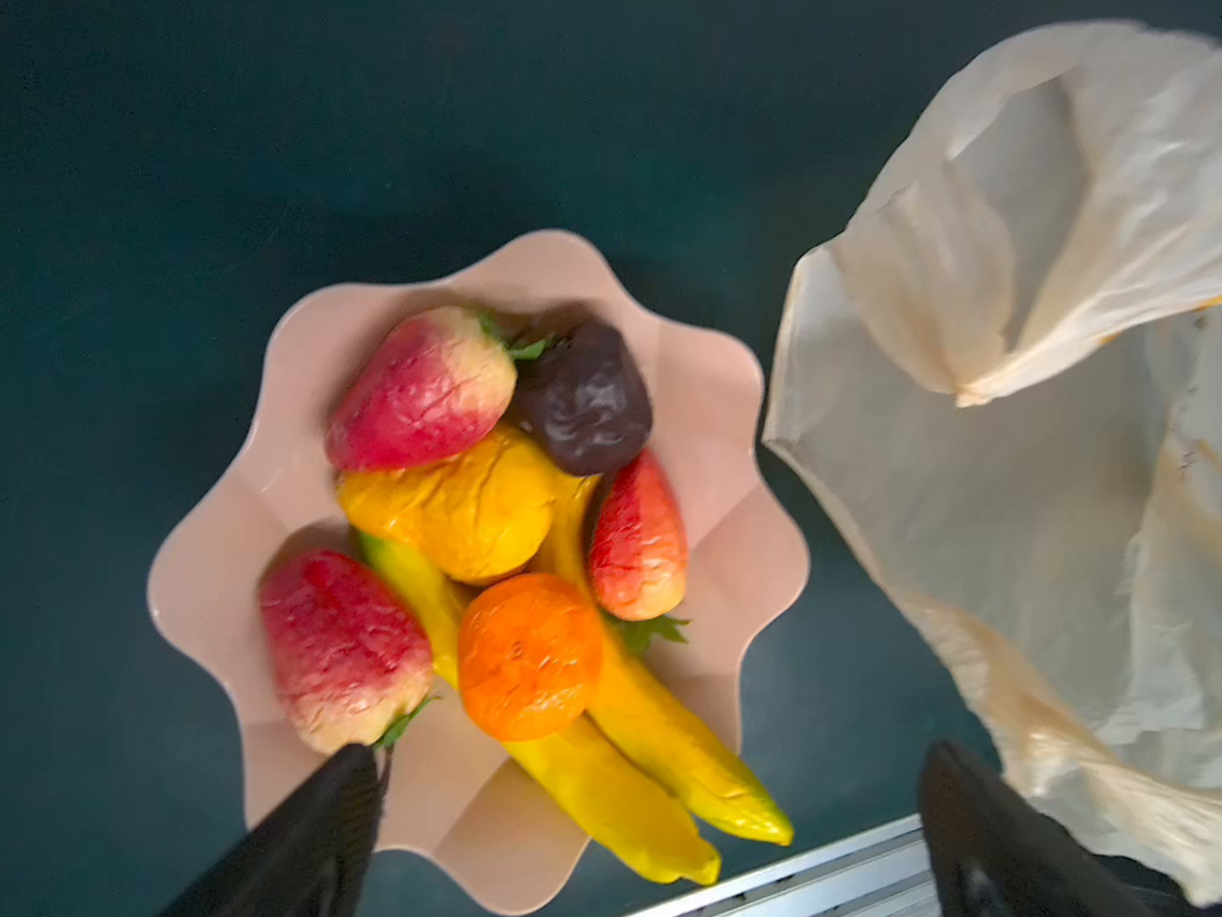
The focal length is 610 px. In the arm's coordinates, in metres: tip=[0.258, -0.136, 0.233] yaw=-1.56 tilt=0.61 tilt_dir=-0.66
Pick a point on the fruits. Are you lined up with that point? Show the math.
Fruits: at (484, 516)
Where the gripper would land, going straight down: (483, 582)
Error right in the picture ≈ -0.001 m
Error up in the picture ≈ 0.026 m
Picture right, in the arm's axes = (cos(yaw), sin(yaw)) = (cos(-1.56), sin(-1.56)) = (0.011, -1.000)
Picture up, in the arm's axes = (-sin(yaw), cos(yaw)) = (1.000, 0.011)
Move = error right * picture right + error up * picture up = -0.001 * (0.011, -1.000) + 0.026 * (1.000, 0.011) = (0.026, 0.001) m
Goal = tip + move = (0.258, -0.136) + (0.026, 0.001) = (0.284, -0.135) m
Length of the move = sqrt(0.026^2 + 0.001^2) = 0.026 m
Lined up (within 0.02 m)? 0.026 >= 0.02, so no
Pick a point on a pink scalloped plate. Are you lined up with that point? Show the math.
Pink scalloped plate: at (213, 562)
Where the gripper would land, going straight down: (483, 582)
Error right in the picture ≈ -0.091 m
Error up in the picture ≈ 0.013 m
Picture right, in the arm's axes = (cos(yaw), sin(yaw)) = (cos(-1.56), sin(-1.56)) = (0.011, -1.000)
Picture up, in the arm's axes = (-sin(yaw), cos(yaw)) = (1.000, 0.011)
Move = error right * picture right + error up * picture up = -0.091 * (0.011, -1.000) + 0.013 * (1.000, 0.011) = (0.012, 0.091) m
Goal = tip + move = (0.258, -0.136) + (0.012, 0.091) = (0.270, -0.045) m
Length of the move = sqrt(0.012^2 + 0.091^2) = 0.092 m
Lined up (within 0.02 m)? 0.092 >= 0.02, so no
